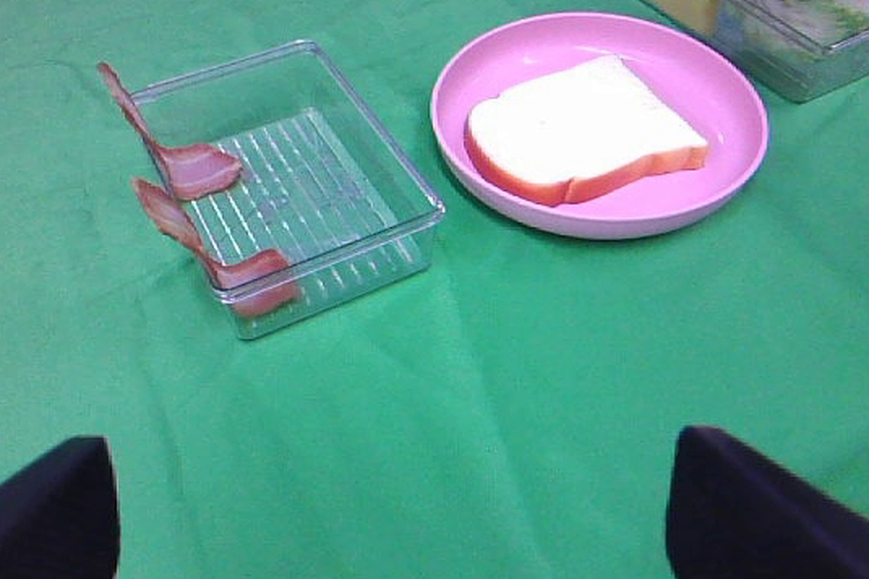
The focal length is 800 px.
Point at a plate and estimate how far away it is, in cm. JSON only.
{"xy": [694, 78], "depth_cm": 55.3}
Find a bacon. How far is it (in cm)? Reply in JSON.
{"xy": [196, 171], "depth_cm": 52.7}
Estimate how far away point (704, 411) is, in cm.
40.5
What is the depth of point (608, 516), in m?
0.371
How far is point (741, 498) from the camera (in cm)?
10.0
